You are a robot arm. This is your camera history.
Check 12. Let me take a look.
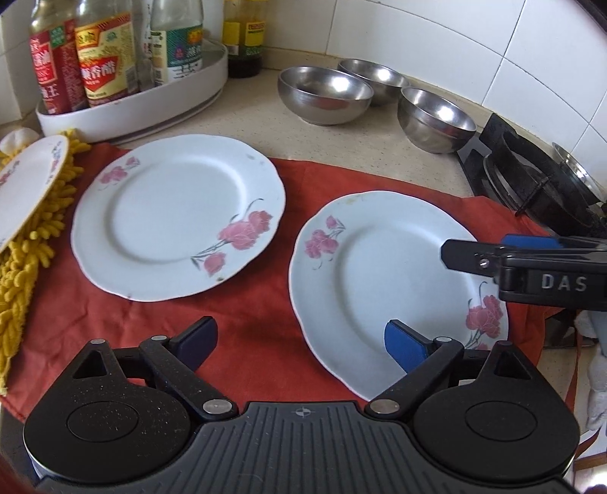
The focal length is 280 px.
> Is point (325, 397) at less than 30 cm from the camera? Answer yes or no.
Yes
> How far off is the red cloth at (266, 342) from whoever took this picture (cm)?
16.2 cm
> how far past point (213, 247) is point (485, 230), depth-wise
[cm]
6.0 cm
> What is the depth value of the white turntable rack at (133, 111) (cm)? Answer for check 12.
22.9 cm
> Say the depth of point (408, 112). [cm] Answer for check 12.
29.5 cm
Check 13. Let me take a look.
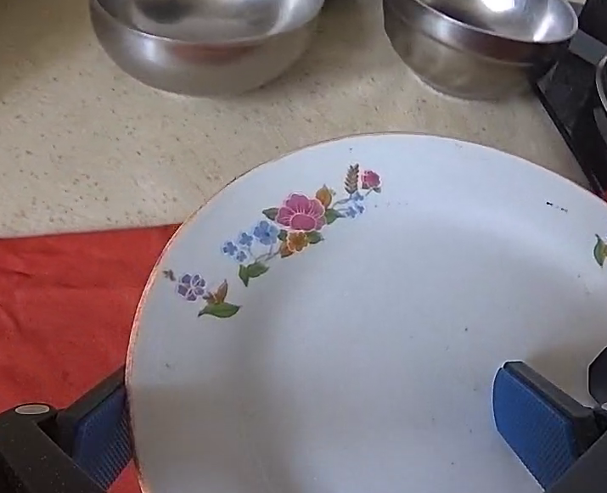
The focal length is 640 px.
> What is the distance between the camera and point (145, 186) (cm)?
26.8 cm
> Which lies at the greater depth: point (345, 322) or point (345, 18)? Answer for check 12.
Point (345, 18)
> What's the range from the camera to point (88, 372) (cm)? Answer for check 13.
20.5 cm
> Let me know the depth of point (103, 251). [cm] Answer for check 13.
23.7 cm
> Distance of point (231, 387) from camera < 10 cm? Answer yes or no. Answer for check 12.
No
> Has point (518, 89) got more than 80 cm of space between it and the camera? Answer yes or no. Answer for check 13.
No
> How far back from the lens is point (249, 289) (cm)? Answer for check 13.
15.7 cm
